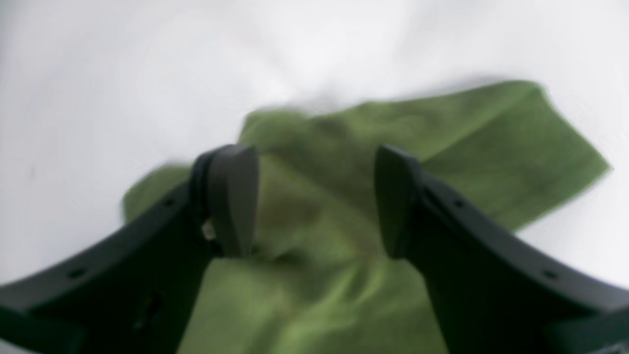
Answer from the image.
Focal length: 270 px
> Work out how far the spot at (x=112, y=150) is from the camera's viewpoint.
26.7 cm.
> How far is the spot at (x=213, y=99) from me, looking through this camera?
25.4 cm.
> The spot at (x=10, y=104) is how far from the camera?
30.8 cm.
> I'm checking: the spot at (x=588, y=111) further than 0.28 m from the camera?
No.
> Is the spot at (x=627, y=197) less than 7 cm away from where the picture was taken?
No.
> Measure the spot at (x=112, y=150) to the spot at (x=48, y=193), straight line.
8.5 cm.
